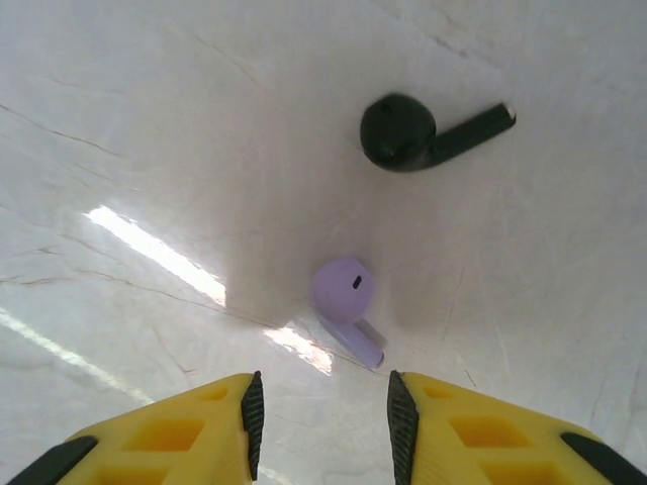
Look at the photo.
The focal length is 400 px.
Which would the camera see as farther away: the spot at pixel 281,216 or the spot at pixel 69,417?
The spot at pixel 69,417 is the more distant one.

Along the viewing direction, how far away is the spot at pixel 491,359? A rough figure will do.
Its depth is about 110 mm.

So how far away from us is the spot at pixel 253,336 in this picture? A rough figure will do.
That's 110 mm.

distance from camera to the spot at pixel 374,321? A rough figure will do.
I'd estimate 107 mm.

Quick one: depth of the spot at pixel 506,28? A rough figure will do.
Maybe 82 mm.

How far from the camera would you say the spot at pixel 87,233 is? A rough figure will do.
Maybe 101 mm.

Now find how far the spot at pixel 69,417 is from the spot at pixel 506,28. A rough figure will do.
I get 158 mm.

